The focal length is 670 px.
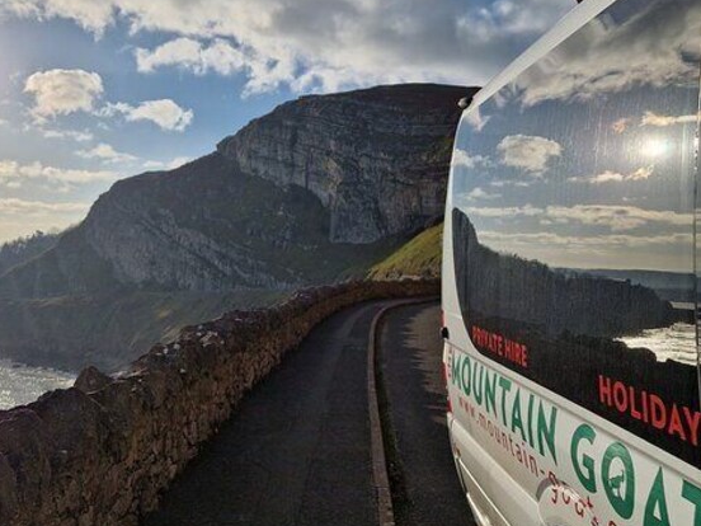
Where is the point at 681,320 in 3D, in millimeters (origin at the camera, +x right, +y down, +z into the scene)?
(1158, 201, 2356)

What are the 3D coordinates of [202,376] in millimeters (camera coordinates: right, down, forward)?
(-2002, 1531, 9172)

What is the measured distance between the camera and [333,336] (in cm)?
2172

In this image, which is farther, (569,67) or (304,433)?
(304,433)

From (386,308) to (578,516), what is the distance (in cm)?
2948

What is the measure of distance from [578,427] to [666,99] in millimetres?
1508

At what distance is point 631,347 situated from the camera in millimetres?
2650

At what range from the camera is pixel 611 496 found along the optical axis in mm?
2824

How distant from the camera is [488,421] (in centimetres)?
469

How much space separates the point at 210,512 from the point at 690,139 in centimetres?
610

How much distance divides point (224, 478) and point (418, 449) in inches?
107

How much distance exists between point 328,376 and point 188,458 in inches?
251

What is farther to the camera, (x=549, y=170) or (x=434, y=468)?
(x=434, y=468)

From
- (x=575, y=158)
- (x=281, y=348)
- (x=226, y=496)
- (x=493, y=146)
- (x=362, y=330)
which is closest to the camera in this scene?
(x=575, y=158)

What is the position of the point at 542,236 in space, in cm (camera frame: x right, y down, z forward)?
(100, -14, 348)

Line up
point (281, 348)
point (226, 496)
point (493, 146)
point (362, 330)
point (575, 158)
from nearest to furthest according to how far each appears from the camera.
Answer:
point (575, 158), point (493, 146), point (226, 496), point (281, 348), point (362, 330)

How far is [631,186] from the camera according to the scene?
2.71m

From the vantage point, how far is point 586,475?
10.00 ft

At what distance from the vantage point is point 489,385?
4585mm

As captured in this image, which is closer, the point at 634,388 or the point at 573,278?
the point at 634,388

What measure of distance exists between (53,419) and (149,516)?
2.03 meters

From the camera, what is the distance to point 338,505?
7204 millimetres

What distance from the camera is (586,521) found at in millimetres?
3072
